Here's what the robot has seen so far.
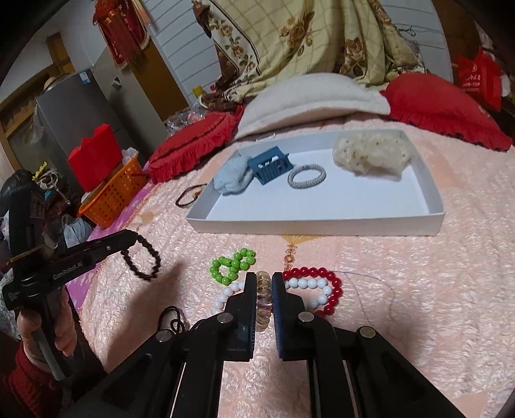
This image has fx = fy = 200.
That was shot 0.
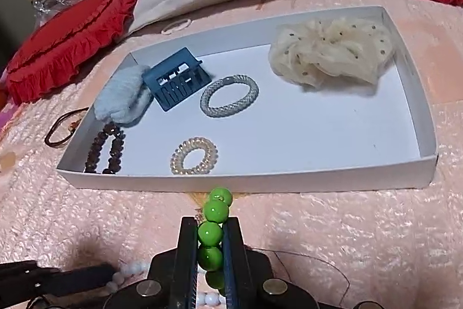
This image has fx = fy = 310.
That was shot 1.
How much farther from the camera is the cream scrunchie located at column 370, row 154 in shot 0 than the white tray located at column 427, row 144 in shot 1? 4.4 centimeters
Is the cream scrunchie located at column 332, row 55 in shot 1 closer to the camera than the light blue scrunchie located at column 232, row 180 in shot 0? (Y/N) Y
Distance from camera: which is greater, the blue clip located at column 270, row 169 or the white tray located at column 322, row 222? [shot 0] the blue clip
